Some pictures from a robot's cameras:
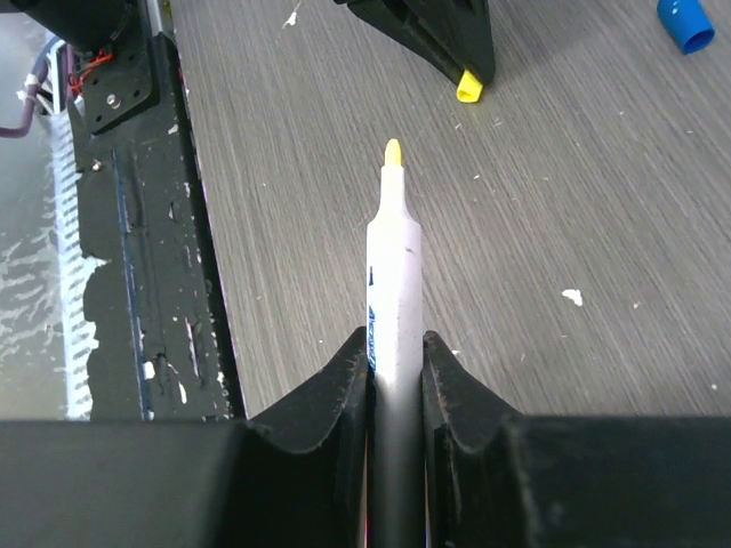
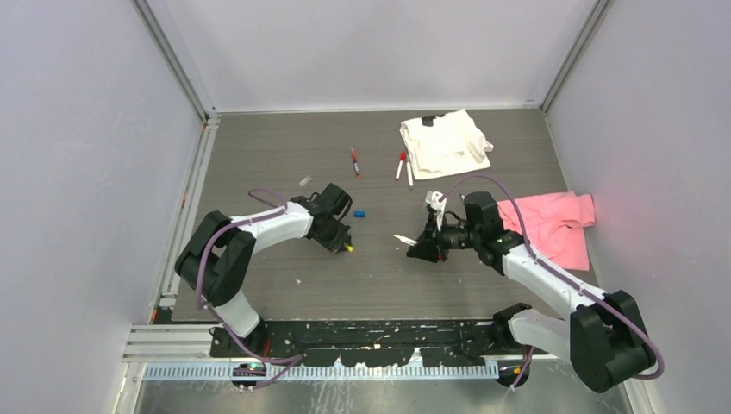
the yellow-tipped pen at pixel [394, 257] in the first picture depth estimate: 10.9 cm
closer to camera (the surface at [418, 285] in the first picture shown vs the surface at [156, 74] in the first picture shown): the surface at [418, 285] in the first picture shown
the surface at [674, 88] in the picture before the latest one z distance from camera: 23.0 cm
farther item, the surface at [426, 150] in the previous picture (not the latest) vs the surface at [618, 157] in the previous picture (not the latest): the surface at [426, 150] in the previous picture (not the latest)
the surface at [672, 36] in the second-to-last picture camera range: 23.5 cm
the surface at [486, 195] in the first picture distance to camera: 25.8 cm
